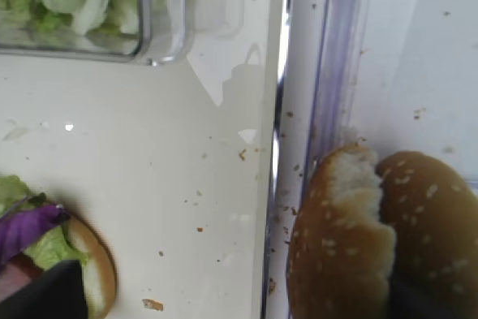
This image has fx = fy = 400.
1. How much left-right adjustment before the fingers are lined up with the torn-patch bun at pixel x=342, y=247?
right: 1.3 inches
